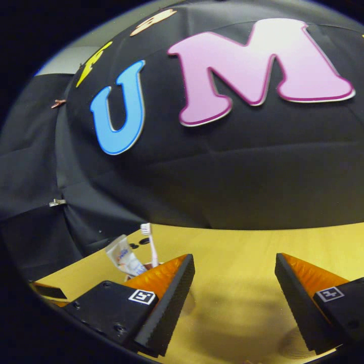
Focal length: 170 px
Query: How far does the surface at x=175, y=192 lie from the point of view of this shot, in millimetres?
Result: About 475 mm from the camera.
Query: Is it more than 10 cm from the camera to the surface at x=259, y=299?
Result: Yes.
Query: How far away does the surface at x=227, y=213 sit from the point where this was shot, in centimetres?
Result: Looks like 41.0 cm.
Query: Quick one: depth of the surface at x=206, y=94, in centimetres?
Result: I'd estimate 28.8 cm.
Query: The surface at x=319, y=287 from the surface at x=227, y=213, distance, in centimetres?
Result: My estimate is 36.2 cm.
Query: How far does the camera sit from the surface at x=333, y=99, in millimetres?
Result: Roughly 157 mm.
